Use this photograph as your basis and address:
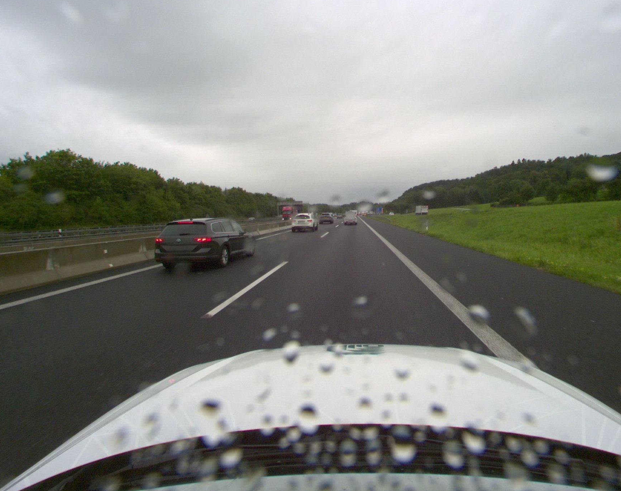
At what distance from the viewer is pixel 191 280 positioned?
894 centimetres

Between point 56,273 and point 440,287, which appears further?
point 56,273

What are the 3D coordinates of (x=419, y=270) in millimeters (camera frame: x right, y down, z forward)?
(2939, 641, 9077)

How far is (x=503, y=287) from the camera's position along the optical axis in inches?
261

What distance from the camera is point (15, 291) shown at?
8.18m

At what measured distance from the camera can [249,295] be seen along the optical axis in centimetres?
695

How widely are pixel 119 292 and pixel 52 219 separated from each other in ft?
200

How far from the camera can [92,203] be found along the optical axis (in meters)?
67.4

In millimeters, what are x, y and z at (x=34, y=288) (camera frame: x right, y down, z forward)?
(-5890, 863, 8473)

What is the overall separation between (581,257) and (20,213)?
211 ft

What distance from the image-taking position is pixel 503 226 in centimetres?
2096

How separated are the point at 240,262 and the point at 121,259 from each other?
3529mm

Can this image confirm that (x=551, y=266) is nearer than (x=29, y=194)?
Yes

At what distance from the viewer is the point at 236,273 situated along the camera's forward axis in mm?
9551

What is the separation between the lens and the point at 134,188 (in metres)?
75.2

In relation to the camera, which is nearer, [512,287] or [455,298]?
[455,298]

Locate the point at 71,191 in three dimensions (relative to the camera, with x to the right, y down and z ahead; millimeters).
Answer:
(-39729, -9261, 63682)

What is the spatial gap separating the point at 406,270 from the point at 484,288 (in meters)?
2.69

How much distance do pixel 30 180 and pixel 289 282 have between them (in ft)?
227

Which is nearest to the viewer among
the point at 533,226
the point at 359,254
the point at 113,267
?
the point at 113,267

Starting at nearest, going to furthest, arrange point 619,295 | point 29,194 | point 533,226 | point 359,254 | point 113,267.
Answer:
point 619,295 < point 113,267 < point 359,254 < point 533,226 < point 29,194

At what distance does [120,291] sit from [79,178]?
2717 inches

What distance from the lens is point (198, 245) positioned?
946cm
